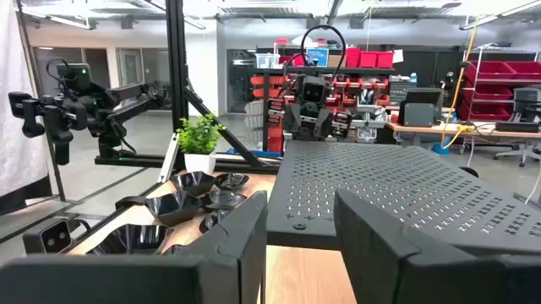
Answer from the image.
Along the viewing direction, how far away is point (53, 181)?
approx. 234.5cm
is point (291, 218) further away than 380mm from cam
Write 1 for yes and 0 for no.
0
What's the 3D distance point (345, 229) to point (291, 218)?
approx. 12.2cm
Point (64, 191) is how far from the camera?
approx. 252.3cm
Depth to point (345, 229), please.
approx. 9.1cm
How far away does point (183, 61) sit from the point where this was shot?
approx. 72.3cm
